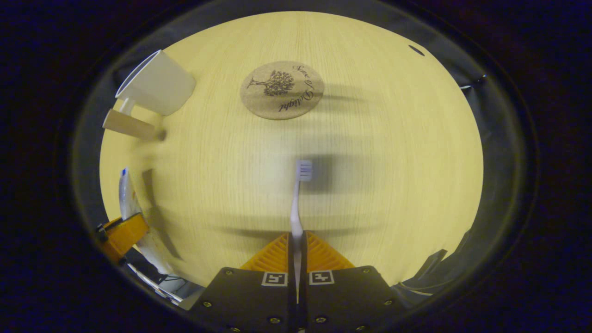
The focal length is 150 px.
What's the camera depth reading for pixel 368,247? 17 centimeters
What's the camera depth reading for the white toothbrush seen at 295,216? 16 centimeters
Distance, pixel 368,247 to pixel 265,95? 25 centimeters
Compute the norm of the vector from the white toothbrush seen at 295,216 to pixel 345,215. 6 centimeters
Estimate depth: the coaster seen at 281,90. 15 centimeters
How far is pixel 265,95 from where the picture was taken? 15 centimeters
